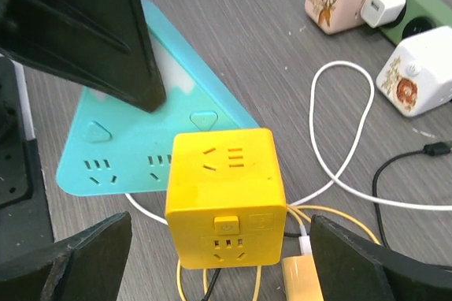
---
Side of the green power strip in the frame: right.
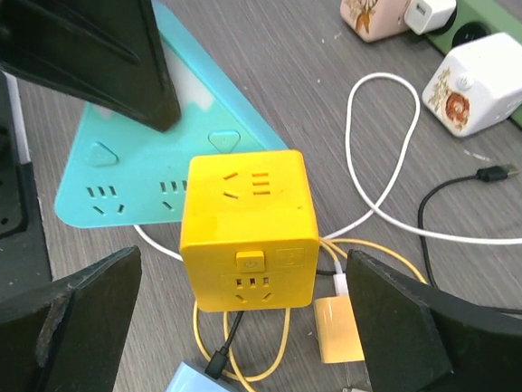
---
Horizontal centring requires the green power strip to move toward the left.
